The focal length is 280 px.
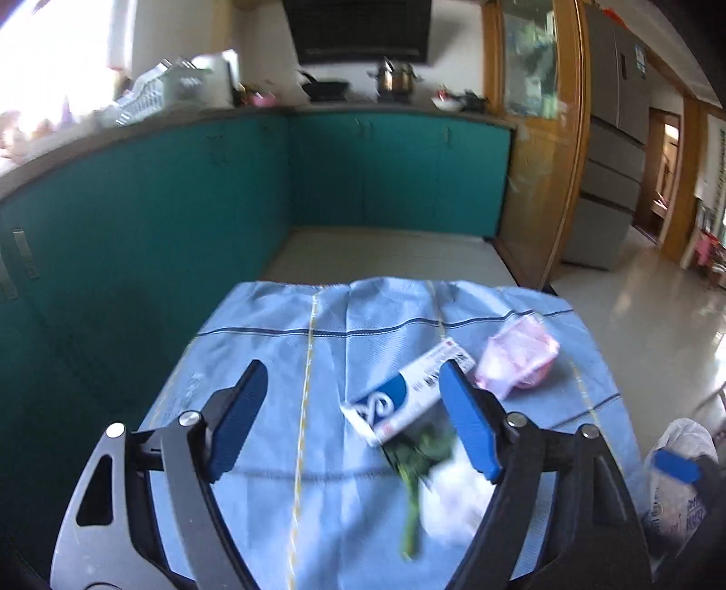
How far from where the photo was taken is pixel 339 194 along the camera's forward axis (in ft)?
5.12

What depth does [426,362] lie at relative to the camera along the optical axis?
24.6 cm

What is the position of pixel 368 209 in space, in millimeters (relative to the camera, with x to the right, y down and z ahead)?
(97, -484, 1597)

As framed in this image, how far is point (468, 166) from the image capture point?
53.64 inches

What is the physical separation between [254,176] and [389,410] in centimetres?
112.7

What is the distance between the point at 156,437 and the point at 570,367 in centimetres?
38.0

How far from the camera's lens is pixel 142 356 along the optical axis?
20.64 inches

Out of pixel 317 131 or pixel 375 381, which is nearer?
pixel 375 381

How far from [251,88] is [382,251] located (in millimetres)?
1574

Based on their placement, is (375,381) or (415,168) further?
(415,168)

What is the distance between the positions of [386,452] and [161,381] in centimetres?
67.4

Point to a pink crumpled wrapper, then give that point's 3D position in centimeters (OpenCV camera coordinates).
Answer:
(517, 361), at (14.8, 6.2, 21.2)

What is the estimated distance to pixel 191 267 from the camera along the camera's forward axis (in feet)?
2.38

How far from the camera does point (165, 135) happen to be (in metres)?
0.51

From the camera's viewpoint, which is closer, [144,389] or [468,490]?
[468,490]

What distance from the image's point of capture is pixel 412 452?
0.19 m

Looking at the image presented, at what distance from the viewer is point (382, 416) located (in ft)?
0.66

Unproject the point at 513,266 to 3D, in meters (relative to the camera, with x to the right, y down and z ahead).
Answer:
(0.874, -0.137, 1.324)
